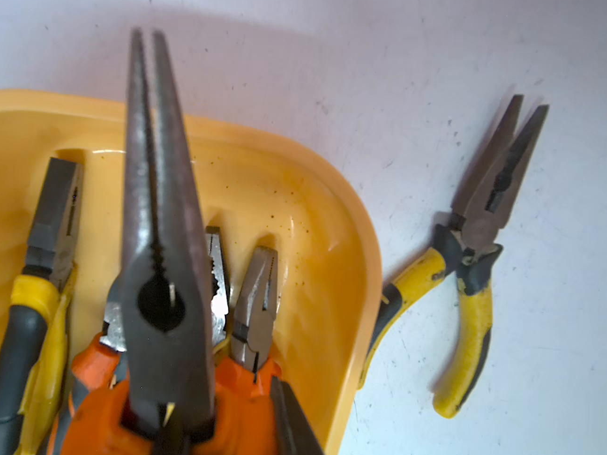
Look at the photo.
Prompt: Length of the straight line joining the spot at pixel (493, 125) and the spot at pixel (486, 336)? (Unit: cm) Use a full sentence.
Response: The straight-line distance between the spot at pixel (493, 125) and the spot at pixel (486, 336) is 10.3 centimetres.

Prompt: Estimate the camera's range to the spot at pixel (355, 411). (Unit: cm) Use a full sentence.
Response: The estimated depth of the spot at pixel (355, 411) from the camera is 21.2 centimetres.

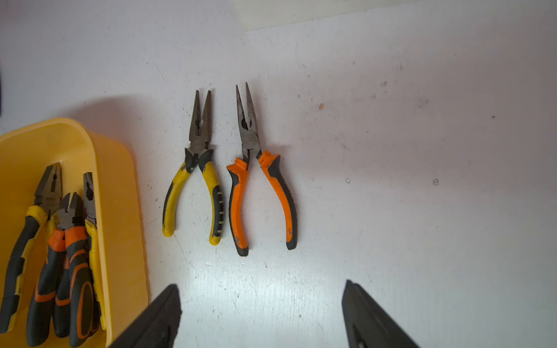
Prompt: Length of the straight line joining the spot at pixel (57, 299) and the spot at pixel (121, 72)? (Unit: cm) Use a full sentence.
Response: The straight-line distance between the spot at pixel (57, 299) and the spot at pixel (121, 72) is 28.0 centimetres.

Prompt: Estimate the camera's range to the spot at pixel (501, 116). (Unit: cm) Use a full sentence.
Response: The estimated depth of the spot at pixel (501, 116) from the camera is 21.5 centimetres.

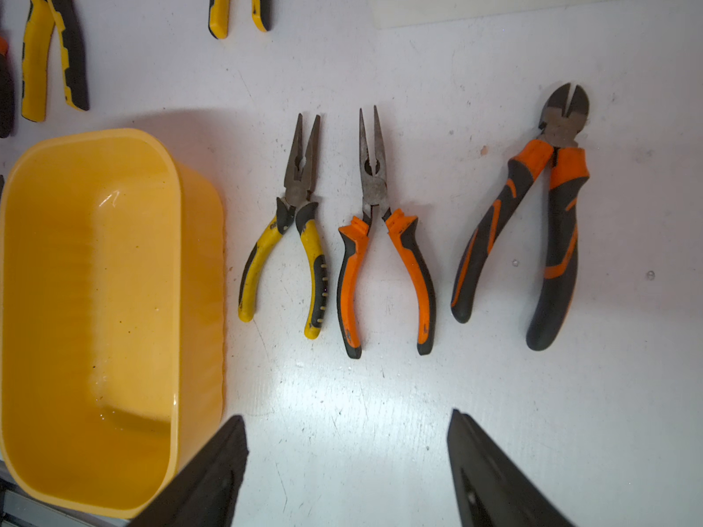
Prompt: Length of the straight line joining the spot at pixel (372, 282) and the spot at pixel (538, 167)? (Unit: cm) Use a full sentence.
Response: The straight-line distance between the spot at pixel (372, 282) and the spot at pixel (538, 167) is 13.3 centimetres.

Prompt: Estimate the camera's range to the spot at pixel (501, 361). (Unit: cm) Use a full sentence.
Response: The estimated depth of the spot at pixel (501, 361) from the camera is 20.7 centimetres.

